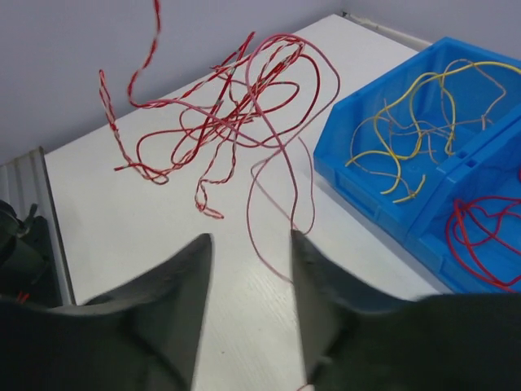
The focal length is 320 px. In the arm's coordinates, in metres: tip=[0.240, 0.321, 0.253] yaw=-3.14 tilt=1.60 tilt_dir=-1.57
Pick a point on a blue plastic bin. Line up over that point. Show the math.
Blue plastic bin: pixel (473, 91)
Going straight down, the gripper lands at: (294, 367)
Offset right in the image ≈ 0.264 m
Offset up in the image ≈ 0.297 m
Image right, in the arm's axes = (cos(yaw), sin(yaw)) = (cos(-3.14), sin(-3.14)) = (-1.000, -0.002)
Image up, in the arm's axes = (-sin(yaw), cos(yaw)) = (0.002, -1.000)
Move = offset right × image right + offset up × image up = 0.264 × (-1.000, -0.002) + 0.297 × (0.002, -1.000) = (-0.263, -0.298) m
New position = tip + move = (0.240, 0.321) + (-0.263, -0.298) = (-0.023, 0.023) m
Distance to move = √((-0.263)² + (-0.298)²) = 0.397 m
Already lined up (within 0.02 m)? 0.397 ≥ 0.02, so no
